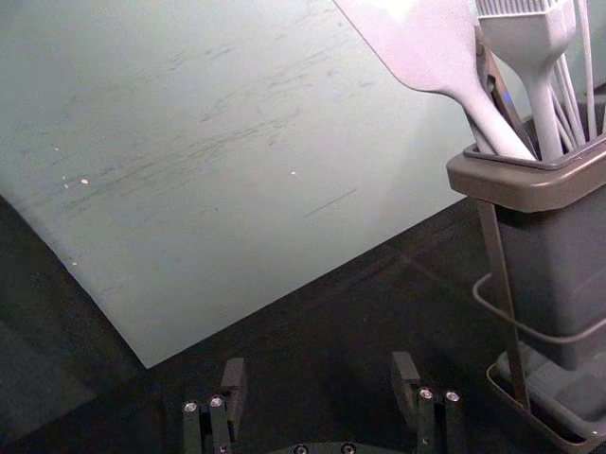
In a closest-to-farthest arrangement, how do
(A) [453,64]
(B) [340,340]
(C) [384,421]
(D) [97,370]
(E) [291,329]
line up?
1. (A) [453,64]
2. (C) [384,421]
3. (B) [340,340]
4. (E) [291,329]
5. (D) [97,370]

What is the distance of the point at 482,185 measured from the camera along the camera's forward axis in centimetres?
16.1

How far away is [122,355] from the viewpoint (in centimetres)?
64.2

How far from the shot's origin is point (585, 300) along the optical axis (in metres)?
0.17

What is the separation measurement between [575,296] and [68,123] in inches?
25.30

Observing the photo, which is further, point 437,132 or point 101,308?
point 437,132

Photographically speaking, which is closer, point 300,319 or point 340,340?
point 340,340

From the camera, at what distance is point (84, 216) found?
602 millimetres

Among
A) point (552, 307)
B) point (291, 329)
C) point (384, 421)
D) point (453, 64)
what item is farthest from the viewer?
point (291, 329)

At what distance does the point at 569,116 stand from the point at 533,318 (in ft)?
0.34

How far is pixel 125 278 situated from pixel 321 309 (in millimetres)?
381

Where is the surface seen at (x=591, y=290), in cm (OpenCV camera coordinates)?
(13.6, 3.3, 17.5)

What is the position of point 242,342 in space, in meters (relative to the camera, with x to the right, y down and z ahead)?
(-0.078, 0.153, 0.469)

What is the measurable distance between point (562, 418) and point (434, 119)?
24.95 inches

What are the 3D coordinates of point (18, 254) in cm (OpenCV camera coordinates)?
(-41.7, 4.9, 53.8)

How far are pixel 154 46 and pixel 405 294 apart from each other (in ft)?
1.68

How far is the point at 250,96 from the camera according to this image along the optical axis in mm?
633

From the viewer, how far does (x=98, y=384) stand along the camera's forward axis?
611 mm

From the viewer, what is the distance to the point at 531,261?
0.17 meters

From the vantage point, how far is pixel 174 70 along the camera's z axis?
1.912 ft

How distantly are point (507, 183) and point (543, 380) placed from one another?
0.529 ft

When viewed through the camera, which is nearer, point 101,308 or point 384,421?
point 384,421

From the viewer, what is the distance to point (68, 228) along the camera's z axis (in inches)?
23.59
